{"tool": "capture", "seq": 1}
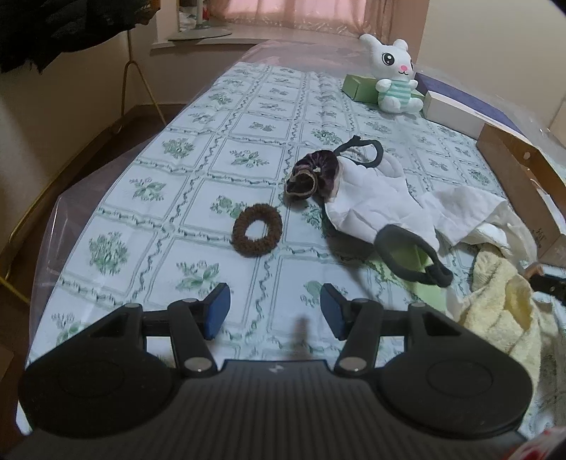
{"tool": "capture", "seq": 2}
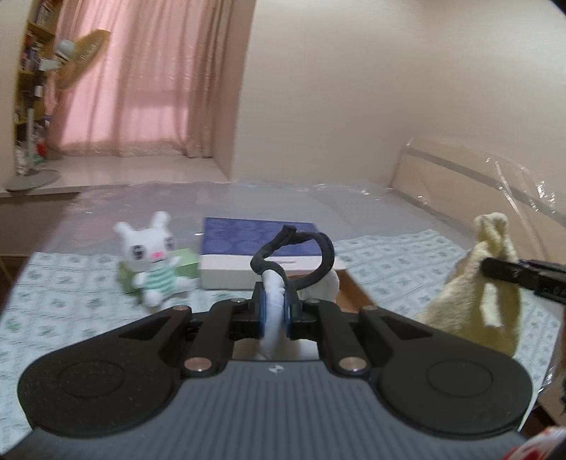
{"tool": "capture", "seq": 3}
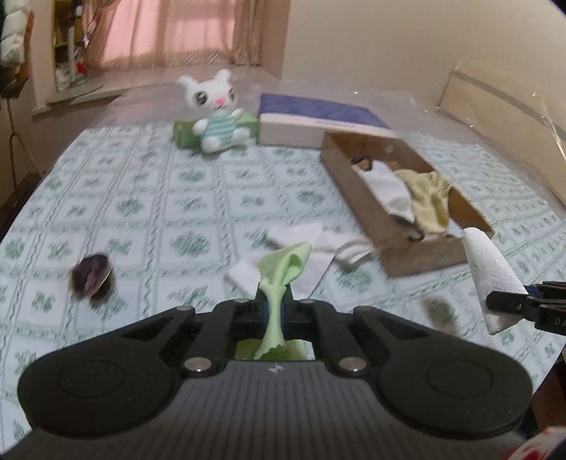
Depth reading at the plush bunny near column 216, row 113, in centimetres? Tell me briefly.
The camera is 49.0cm from the plush bunny near column 216, row 113.

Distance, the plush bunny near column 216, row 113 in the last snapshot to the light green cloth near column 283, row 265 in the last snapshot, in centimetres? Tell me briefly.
Looks like 43.9cm.

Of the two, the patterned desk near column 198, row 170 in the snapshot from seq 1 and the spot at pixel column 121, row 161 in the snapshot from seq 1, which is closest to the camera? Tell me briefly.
Should be the patterned desk near column 198, row 170 in the snapshot from seq 1.

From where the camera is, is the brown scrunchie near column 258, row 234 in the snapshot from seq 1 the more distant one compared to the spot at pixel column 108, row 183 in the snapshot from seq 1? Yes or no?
No.

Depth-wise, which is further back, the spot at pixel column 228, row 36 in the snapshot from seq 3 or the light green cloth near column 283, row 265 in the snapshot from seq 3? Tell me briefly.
Looks like the spot at pixel column 228, row 36 in the snapshot from seq 3.

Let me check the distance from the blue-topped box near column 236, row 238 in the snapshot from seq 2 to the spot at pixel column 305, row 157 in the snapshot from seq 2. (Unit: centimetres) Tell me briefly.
95.6cm or so.

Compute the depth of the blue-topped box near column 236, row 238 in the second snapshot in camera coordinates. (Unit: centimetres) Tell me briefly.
Maybe 70.0cm.

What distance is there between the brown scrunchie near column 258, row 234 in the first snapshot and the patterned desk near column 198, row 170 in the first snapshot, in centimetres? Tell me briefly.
Somewhere around 11.7cm.

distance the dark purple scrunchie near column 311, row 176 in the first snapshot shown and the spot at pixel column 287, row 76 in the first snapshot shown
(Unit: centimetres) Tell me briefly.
They're about 45.1cm apart.

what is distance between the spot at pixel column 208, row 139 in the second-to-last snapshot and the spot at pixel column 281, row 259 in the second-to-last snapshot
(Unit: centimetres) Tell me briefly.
About 152.8cm apart.

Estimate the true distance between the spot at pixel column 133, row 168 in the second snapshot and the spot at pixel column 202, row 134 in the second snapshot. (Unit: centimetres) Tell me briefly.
That's roughly 62.0cm.

